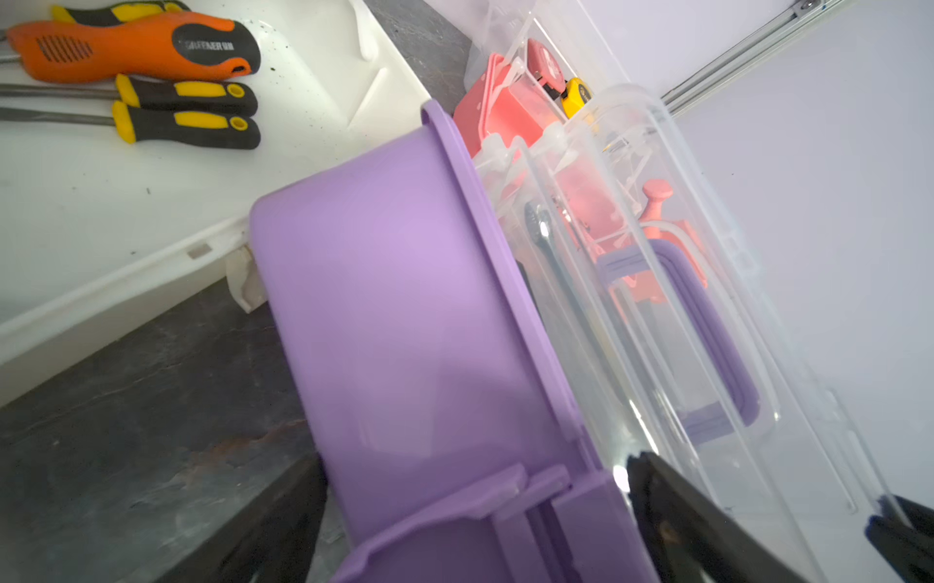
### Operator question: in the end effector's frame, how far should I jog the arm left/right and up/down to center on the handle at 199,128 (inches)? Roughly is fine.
Aligning the claw with the handle at 199,128 in gripper coordinates takes 6 in to the left and 3 in up.

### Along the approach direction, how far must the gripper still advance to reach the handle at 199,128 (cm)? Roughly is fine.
14 cm along the approach axis.

